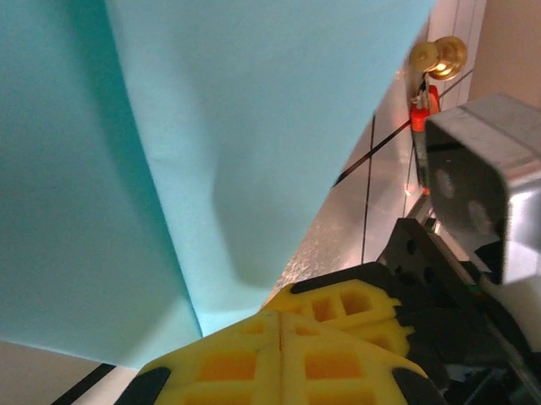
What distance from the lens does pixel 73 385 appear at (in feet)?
0.262

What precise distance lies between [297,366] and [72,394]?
54mm

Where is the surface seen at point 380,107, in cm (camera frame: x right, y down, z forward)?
(6.5, -5.6, 20.8)

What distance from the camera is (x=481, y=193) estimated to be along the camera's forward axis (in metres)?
0.090

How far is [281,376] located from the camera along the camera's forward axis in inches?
2.41

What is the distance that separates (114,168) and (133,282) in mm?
29

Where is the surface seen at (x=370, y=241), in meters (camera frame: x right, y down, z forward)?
(0.071, 0.028, 0.252)

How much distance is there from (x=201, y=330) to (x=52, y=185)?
0.221 feet

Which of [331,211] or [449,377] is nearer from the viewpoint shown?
[449,377]

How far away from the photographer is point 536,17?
1.563 feet

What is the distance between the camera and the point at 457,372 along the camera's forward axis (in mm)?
102

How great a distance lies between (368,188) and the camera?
22.3 cm

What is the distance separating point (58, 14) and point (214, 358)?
70mm

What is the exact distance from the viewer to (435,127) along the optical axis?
0.103m

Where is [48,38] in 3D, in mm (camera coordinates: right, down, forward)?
(-38, -28, 60)

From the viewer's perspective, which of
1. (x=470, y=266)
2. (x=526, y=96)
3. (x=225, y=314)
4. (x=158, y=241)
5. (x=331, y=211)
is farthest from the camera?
(x=526, y=96)

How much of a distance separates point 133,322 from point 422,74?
260mm

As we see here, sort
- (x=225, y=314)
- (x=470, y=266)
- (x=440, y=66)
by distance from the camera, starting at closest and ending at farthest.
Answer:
(x=225, y=314) < (x=470, y=266) < (x=440, y=66)

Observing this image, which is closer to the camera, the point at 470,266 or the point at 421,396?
the point at 421,396

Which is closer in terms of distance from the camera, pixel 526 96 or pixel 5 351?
pixel 5 351

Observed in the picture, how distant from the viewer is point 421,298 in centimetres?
12.7

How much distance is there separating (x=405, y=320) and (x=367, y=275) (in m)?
0.024

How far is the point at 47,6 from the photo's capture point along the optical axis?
0.194ft
